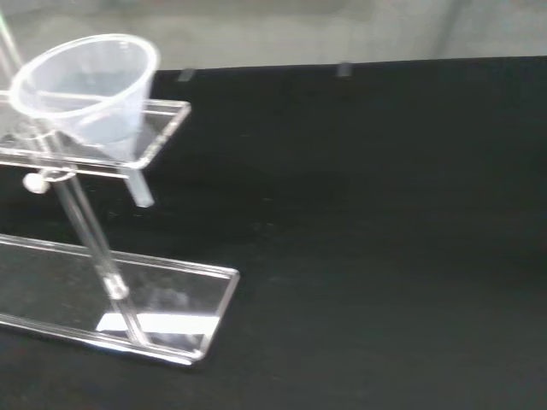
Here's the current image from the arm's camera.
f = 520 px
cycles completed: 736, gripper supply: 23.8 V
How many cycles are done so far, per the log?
736 cycles
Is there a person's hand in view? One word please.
No
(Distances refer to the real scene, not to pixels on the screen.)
How far would I have to move to get from the point at (355, 268) to the point at (384, 384) in a straight line?
11.7 centimetres
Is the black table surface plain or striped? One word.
Plain
What depth would a depth sensor at the camera report for the point at (384, 384)?
38.6 centimetres
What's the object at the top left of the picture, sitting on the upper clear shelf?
It's a clear plastic cup.
